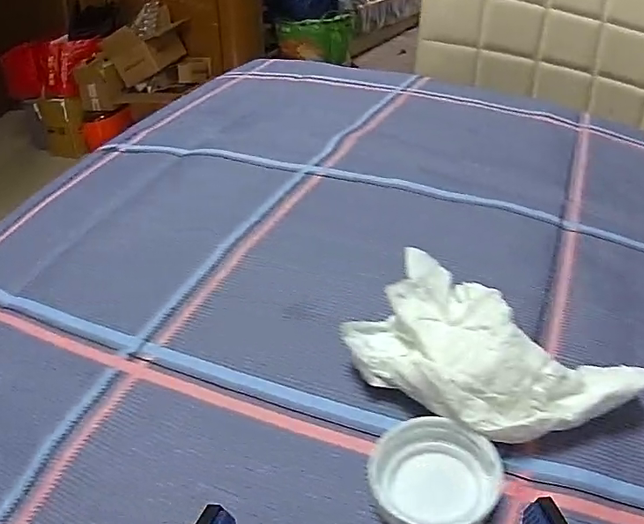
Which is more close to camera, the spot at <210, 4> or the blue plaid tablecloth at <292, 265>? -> the blue plaid tablecloth at <292, 265>
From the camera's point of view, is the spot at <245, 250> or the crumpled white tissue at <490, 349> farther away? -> the spot at <245, 250>
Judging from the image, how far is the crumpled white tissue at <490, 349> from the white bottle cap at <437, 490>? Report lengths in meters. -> 0.048 m
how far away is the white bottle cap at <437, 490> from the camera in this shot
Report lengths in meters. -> 0.151 m
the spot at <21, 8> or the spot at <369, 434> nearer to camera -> the spot at <369, 434>
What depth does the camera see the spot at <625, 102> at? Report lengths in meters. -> 0.504 m
